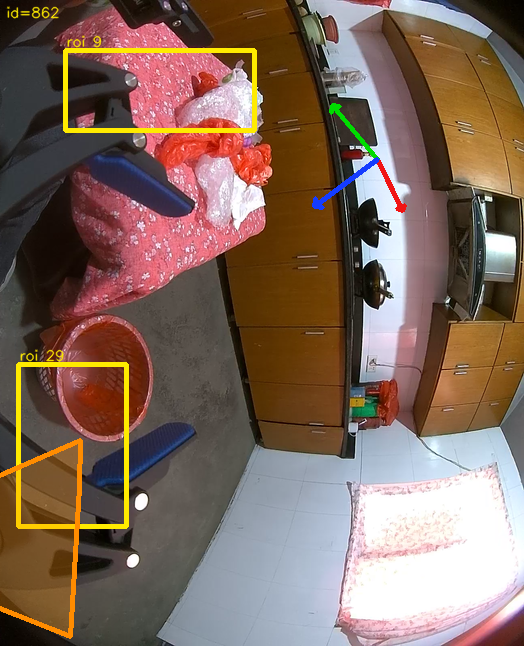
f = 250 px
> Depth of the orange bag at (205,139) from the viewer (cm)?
28.1 cm
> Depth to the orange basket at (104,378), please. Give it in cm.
57.8 cm
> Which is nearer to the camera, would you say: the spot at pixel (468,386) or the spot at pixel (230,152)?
The spot at pixel (230,152)
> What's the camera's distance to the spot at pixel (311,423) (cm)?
168.8 cm
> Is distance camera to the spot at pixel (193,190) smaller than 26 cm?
No
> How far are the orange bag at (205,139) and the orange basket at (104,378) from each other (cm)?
62.5 cm
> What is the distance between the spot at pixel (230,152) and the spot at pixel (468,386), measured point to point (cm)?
214.5 cm
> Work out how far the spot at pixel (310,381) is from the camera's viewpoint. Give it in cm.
155.0 cm
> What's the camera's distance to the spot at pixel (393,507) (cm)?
119.9 cm
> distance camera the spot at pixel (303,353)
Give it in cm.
148.7 cm
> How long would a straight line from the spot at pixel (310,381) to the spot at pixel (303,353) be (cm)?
21.4 cm
